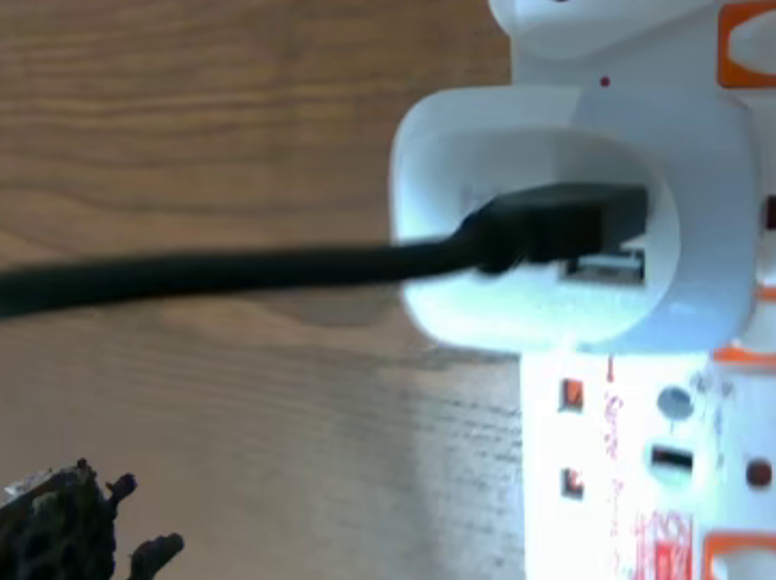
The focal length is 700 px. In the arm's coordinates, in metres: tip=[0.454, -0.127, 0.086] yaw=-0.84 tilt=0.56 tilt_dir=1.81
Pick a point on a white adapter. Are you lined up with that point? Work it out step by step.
White adapter: pixel (656, 297)
Spot straight below the gripper: (588, 358)
Offset right in the image ≈ 0.021 m
Offset up in the image ≈ 0.023 m
Image right, in the arm's axes = (cos(yaw), sin(yaw)) = (cos(-0.84), sin(-0.84)) = (0.667, -0.745)
Image up, in the arm's axes = (-sin(yaw), cos(yaw)) = (0.745, 0.667)
Move = offset right × image right + offset up × image up = 0.021 × (0.667, -0.745) + 0.023 × (0.745, 0.667) = (0.031, 0.000) m
Target = tip + move = (0.454, -0.127) + (0.031, 0.000) = (0.485, -0.127) m
Length of the move = √(0.031² + 0.000²) = 0.031 m
Lined up (within 0.02 m)? 0.031 ≥ 0.02, so no
